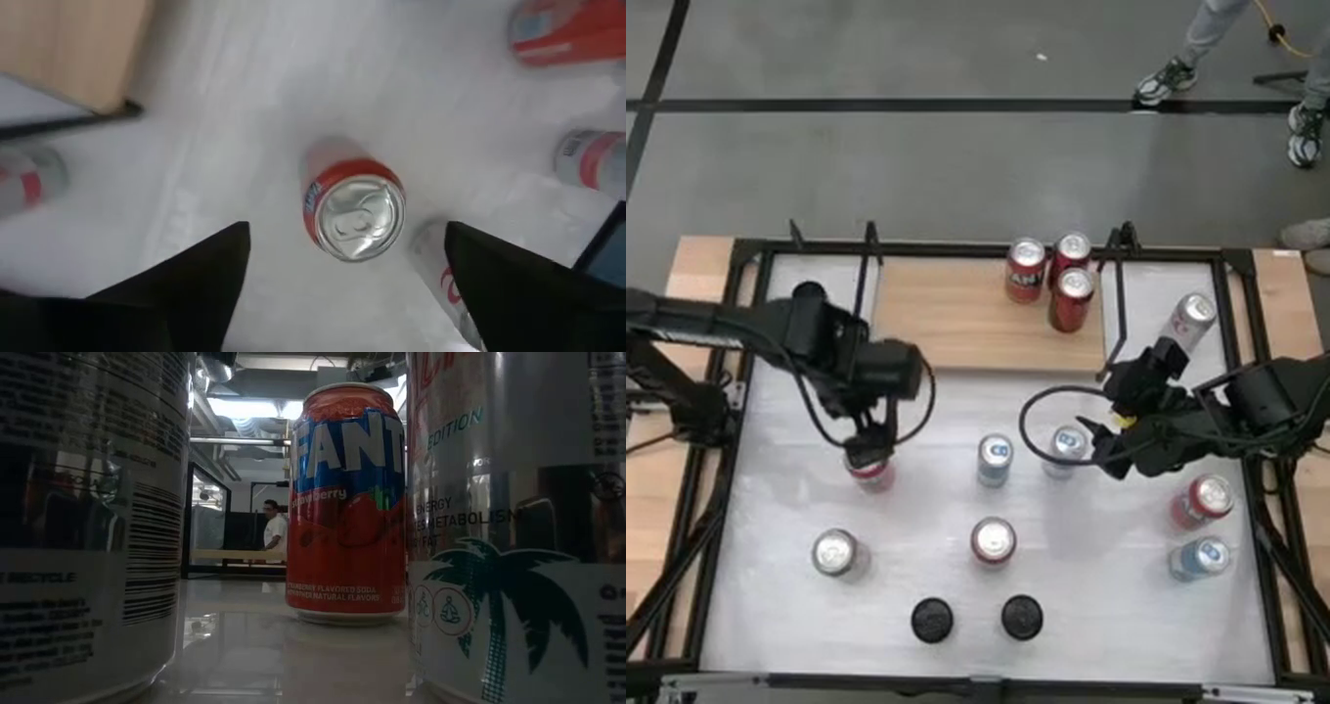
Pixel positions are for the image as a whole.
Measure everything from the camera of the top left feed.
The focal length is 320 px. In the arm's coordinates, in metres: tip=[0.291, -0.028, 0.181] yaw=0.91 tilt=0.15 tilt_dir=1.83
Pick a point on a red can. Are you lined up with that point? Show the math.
Red can: pixel (353, 211)
Where the gripper would land: (324, 188)
Offset right in the image ~ 0.014 m
Offset up in the image ~ -0.010 m
Image right, in the arm's axes = (cos(yaw), sin(yaw)) = (cos(0.91), sin(0.91)) = (0.614, 0.790)
Image up, in the arm's axes = (-sin(yaw), cos(yaw)) = (-0.790, 0.614)
Move = offset right * image right + offset up * image up = 0.014 * (0.614, 0.790) + (-0.010) * (-0.790, 0.614) = (0.016, 0.005) m
Target = tip + move = (0.291, -0.028) + (0.016, 0.005) = (0.307, -0.023) m
Length of the move = sqrt(0.016**2 + 0.005**2) = 0.017 m
Lined up (within 0.02 m)? 0.017 < 0.02, so yes
